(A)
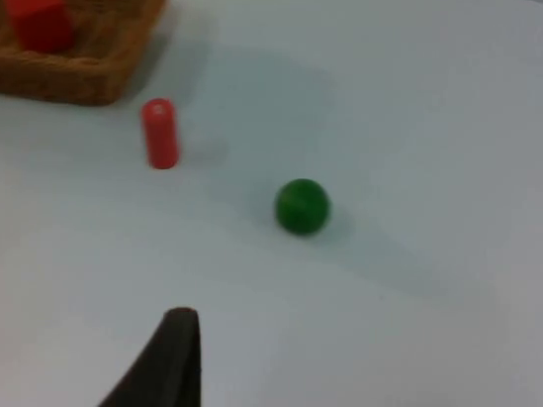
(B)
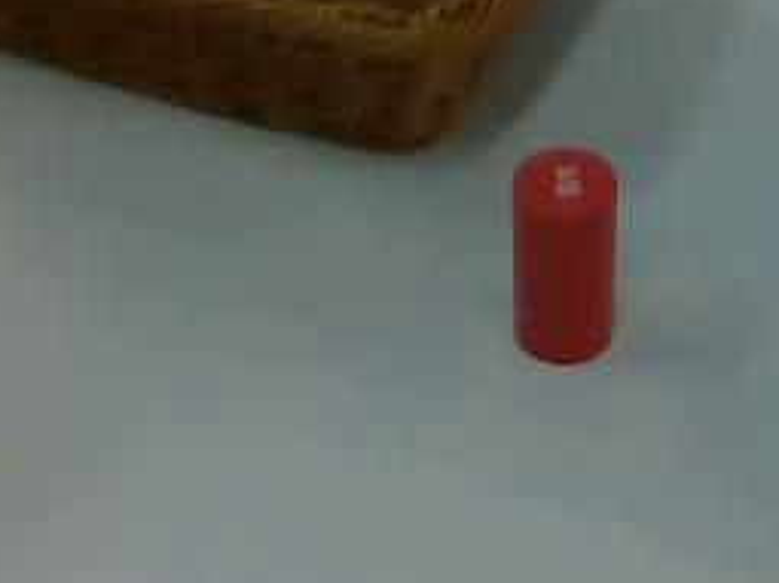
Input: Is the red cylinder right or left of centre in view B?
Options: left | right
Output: right
